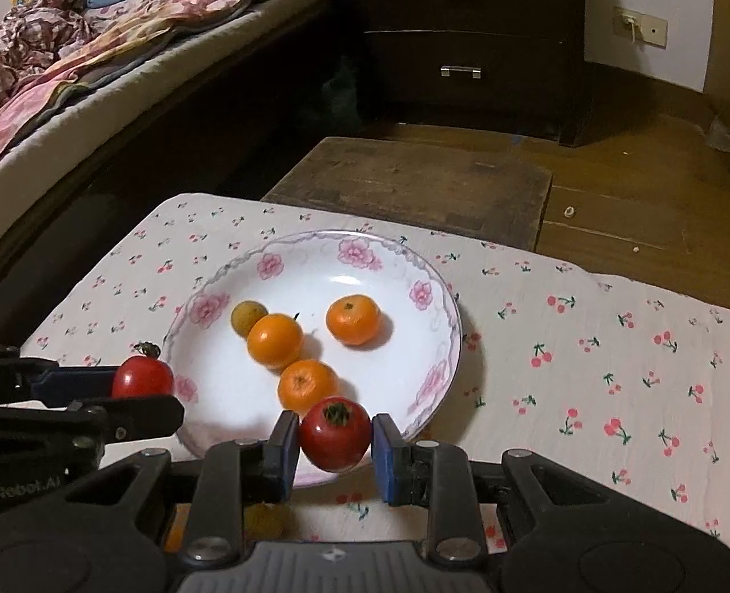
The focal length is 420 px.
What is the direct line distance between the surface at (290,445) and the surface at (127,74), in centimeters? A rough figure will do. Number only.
54
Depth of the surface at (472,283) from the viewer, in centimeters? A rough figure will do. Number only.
30
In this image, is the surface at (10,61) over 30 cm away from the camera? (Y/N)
Y.
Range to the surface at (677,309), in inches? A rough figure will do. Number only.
10
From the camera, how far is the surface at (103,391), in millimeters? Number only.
177
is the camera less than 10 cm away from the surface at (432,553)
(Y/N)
Y.
